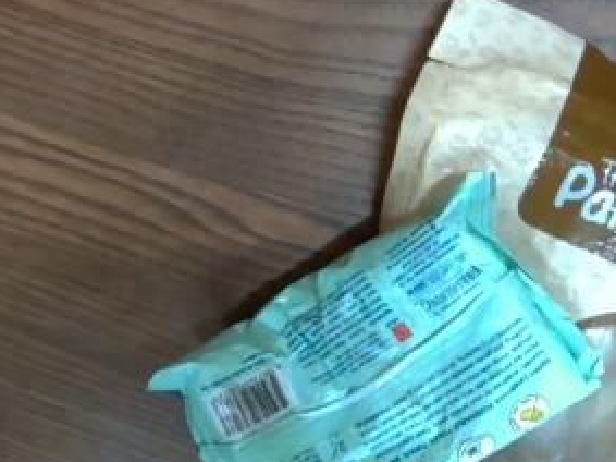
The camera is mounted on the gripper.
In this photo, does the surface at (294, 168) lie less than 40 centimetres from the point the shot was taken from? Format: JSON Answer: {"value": true}
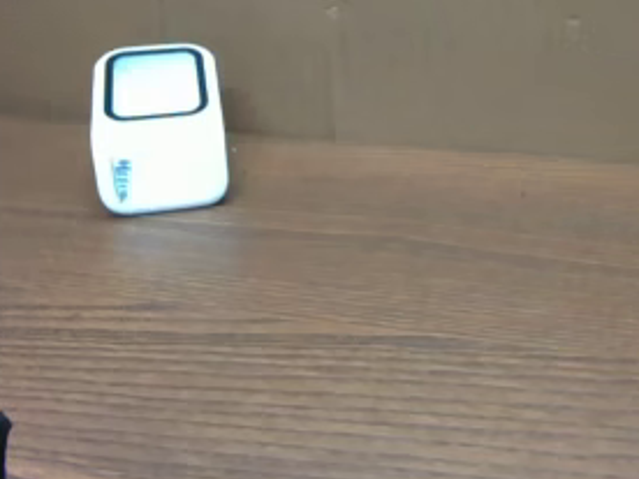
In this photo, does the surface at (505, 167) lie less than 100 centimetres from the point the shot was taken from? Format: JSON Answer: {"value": true}
